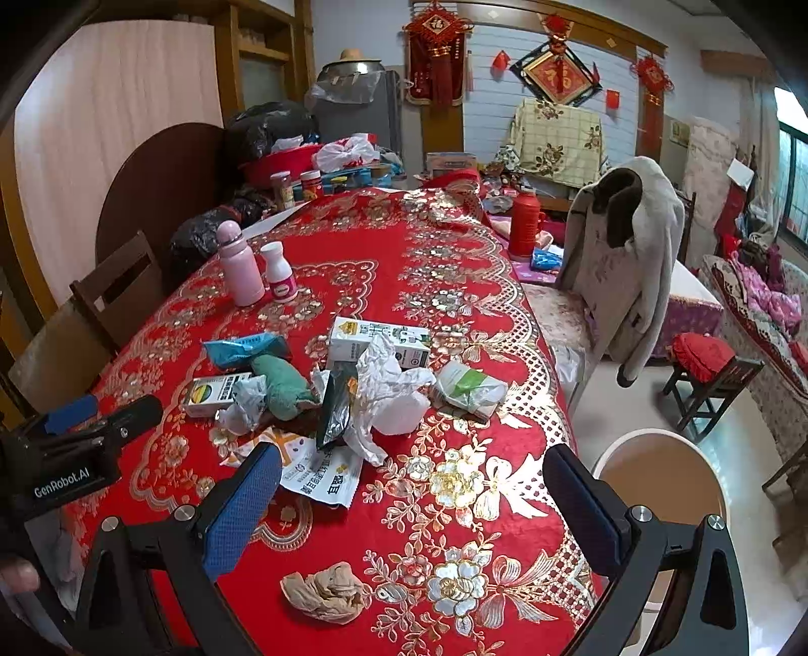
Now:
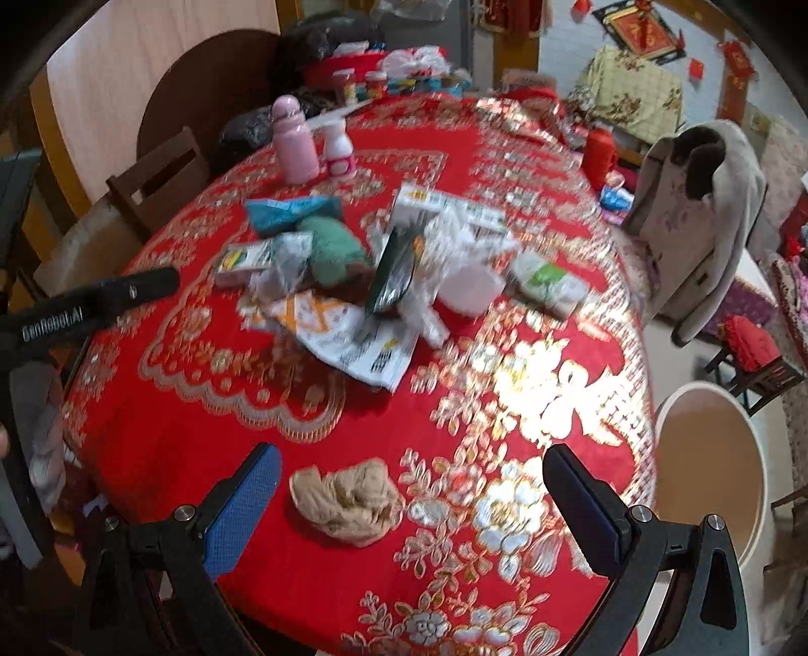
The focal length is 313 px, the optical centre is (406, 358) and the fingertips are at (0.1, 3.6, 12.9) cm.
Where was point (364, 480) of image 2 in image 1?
[335, 578]
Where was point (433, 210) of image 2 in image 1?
[364, 341]
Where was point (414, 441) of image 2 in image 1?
[371, 543]
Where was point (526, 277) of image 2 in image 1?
[449, 390]
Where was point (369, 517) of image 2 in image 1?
[344, 603]
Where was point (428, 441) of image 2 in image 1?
[382, 542]
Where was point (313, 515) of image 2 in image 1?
[302, 606]
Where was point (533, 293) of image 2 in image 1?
[457, 402]
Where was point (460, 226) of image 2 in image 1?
[388, 354]
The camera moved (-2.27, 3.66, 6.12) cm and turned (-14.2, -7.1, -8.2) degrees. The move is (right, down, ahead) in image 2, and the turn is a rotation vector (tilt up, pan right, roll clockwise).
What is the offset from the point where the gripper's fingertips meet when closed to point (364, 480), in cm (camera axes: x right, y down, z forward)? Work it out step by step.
Same point in image 1: (335, 578)
Lens distortion: too large to triangulate
Estimated depth ≈ 16.3 cm
Right of the camera ≈ -2.3 cm
Down from the camera ≈ 6.7 cm
Offset = (right, down, depth) - fingertips = (-2.3, 6.7, 16.3) - (0.1, 3.6, 12.9) = (-2.4, 3.1, 3.4) cm
Would the fingertips close on that exact spot? no
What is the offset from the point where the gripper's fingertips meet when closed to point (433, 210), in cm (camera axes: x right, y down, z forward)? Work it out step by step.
Same point in image 1: (364, 341)
Lens distortion: too large to triangulate
Estimated depth ≈ 28.5 cm
Right of the camera ≈ 2.7 cm
Down from the camera ≈ -14.8 cm
Offset = (right, down, depth) - fingertips = (2.7, -14.8, 28.5) - (0.1, 3.6, 12.9) = (2.6, -18.4, 15.6) cm
Would the fingertips close on that exact spot? no
